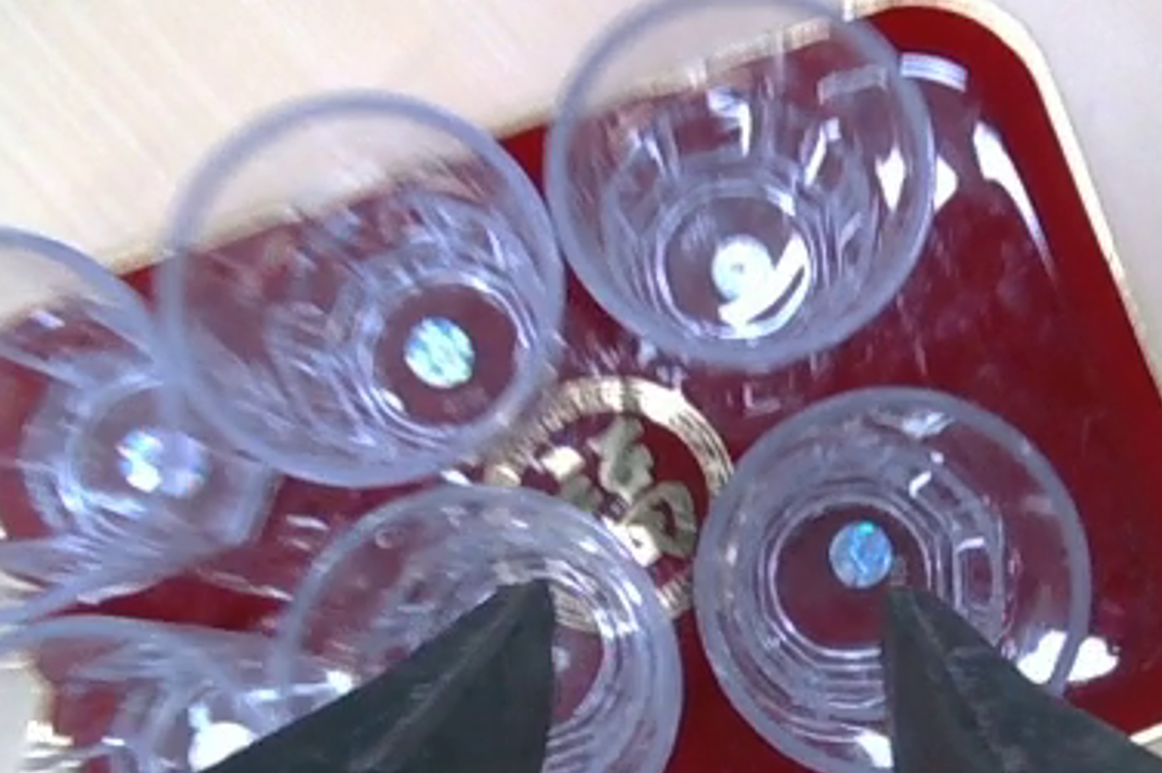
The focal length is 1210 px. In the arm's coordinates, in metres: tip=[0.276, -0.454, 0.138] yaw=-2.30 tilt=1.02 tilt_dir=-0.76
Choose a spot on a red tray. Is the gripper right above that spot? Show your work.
Red tray: at (1012, 315)
Going straight down, the gripper lands at: (711, 622)
Error right in the image ≈ 0.068 m
Error up in the image ≈ 0.067 m
Image right, in the arm's axes = (cos(yaw), sin(yaw)) = (cos(-2.30), sin(-2.30)) = (-0.666, -0.746)
Image up, in the arm's axes = (-sin(yaw), cos(yaw)) = (0.746, -0.666)
Move = error right × image right + error up × image up = 0.068 × (-0.666, -0.746) + 0.067 × (0.746, -0.666) = (0.005, -0.095) m
New position = tip + move = (0.276, -0.454) + (0.005, -0.095) = (0.281, -0.549) m
Distance to move = √(0.005² + (-0.095)²) = 0.095 m
Lined up (within 0.02 m)? 0.095 ≥ 0.02, so no
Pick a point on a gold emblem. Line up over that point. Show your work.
Gold emblem: at (621, 448)
Going straight down, the gripper lands at: (711, 622)
Error right in the image ≈ -0.019 m
Error up in the image ≈ 0.038 m
Image right, in the arm's axes = (cos(yaw), sin(yaw)) = (cos(-2.30), sin(-2.30)) = (-0.666, -0.746)
Image up, in the arm's axes = (-sin(yaw), cos(yaw)) = (0.746, -0.666)
Move = error right × image right + error up × image up = -0.019 × (-0.666, -0.746) + 0.038 × (0.746, -0.666) = (0.041, -0.011) m
New position = tip + move = (0.276, -0.454) + (0.041, -0.011) = (0.317, -0.465) m
Distance to move = √(0.041² + (-0.011)²) = 0.042 m
Lined up to begin with (within 0.02 m)? 0.042 ≥ 0.02, so no
